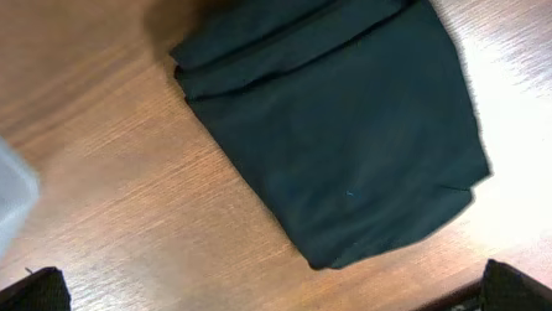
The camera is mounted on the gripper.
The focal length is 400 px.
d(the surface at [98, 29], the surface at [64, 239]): 17.6 centimetres
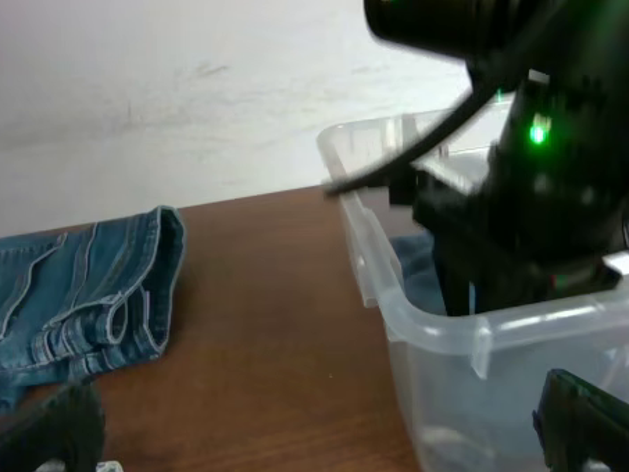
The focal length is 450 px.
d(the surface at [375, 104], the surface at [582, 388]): 55.4 centimetres
